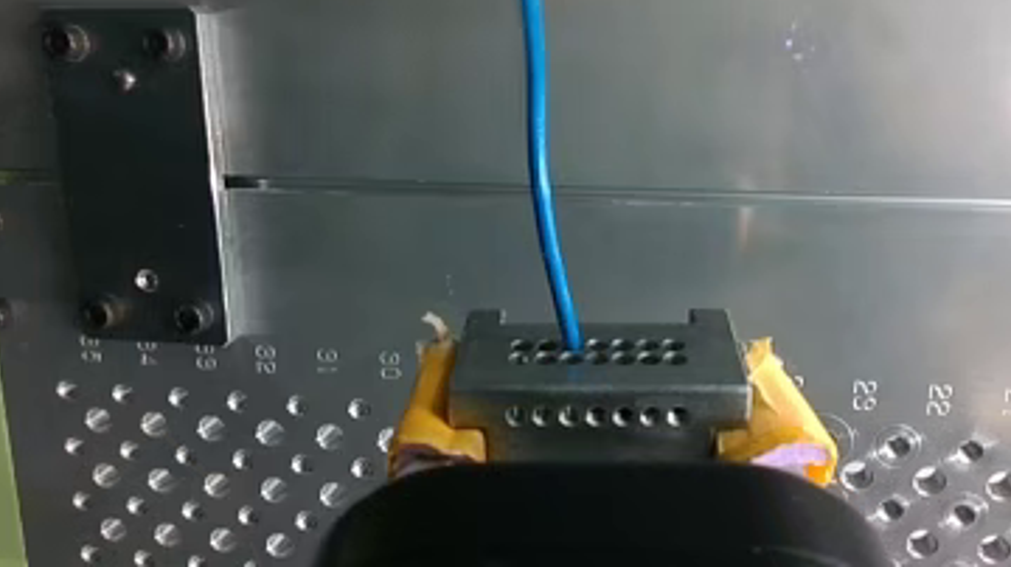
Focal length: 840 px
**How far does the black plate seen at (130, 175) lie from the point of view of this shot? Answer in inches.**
9.9 in.

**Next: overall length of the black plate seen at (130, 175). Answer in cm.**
9.8 cm.

